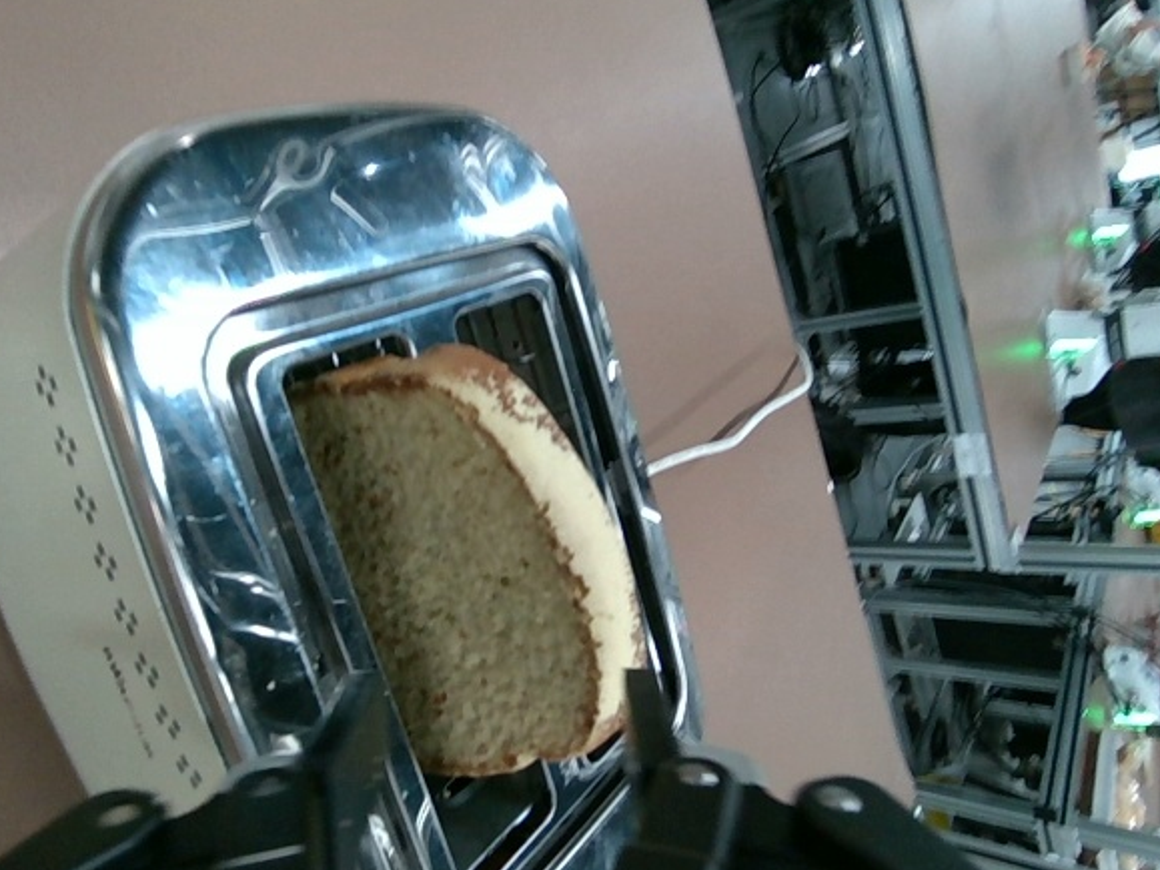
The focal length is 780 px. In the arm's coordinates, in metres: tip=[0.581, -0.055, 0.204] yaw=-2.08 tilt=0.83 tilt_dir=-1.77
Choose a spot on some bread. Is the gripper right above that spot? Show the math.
Bread: pixel (473, 582)
Where the gripper would land: (417, 685)
Error right in the picture ≈ 0.001 m
Error up in the picture ≈ 0.026 m
Picture right, in the arm's axes = (cos(yaw), sin(yaw)) = (cos(-2.08), sin(-2.08)) = (-0.487, -0.873)
Picture up, in the arm's axes = (-sin(yaw), cos(yaw)) = (0.873, -0.487)
Move = error right · picture right + error up · picture up = 0.001 · (-0.487, -0.873) + 0.026 · (0.873, -0.487) = (0.022, -0.014) m
Goal = tip + move = (0.581, -0.055) + (0.022, -0.014) = (0.603, -0.069) m
Length of the move = √(0.022² + (-0.014)²) = 0.026 m
Lined up (within 0.02 m)? 0.026 ≥ 0.02, so no
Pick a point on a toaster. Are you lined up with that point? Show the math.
Toaster: pixel (153, 301)
Where the gripper would land: (417, 685)
Error right in the picture ≈ -0.064 m
Error up in the picture ≈ 0.081 m
Picture right, in the arm's axes = (cos(yaw), sin(yaw)) = (cos(-2.08), sin(-2.08)) = (-0.487, -0.873)
Picture up, in the arm's axes = (-sin(yaw), cos(yaw)) = (0.873, -0.487)
Move = error right · picture right + error up · picture up = -0.064 · (-0.487, -0.873) + 0.081 · (0.873, -0.487) = (0.102, 0.016) m
Goal = tip + move = (0.581, -0.055) + (0.102, 0.016) = (0.683, -0.039) m
Length of the move = √(0.102² + 0.016²) = 0.103 m
Lined up (within 0.02 m)? 0.103 ≥ 0.02, so no
